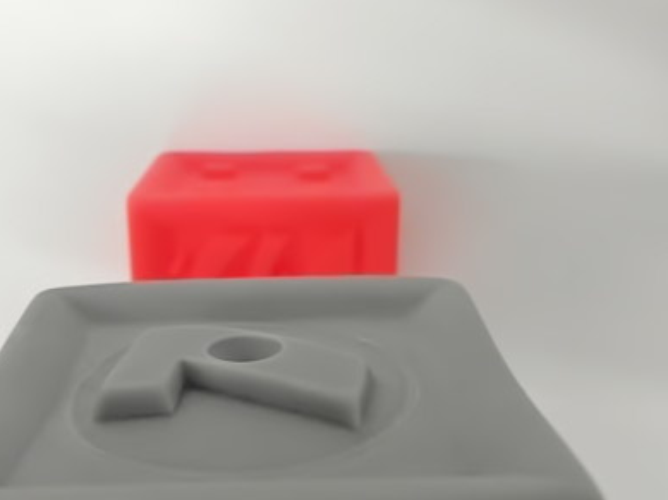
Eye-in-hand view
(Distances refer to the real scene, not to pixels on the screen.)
Question: distance between the spot at pixel 660,109 and the spot at pixel 376,229?
Answer: Approx. 9.2 cm.

Question: Which is at a greater distance from the camera, the spot at pixel 612,444 or the spot at pixel 131,43?
Answer: The spot at pixel 612,444.

Question: Need depth of the spot at pixel 376,229 from the camera.
Answer: Approx. 17.5 cm.

Question: 9.2 cm — is the spot at pixel 660,109 closer than that to the camera? Reply YES or NO.
Answer: NO.

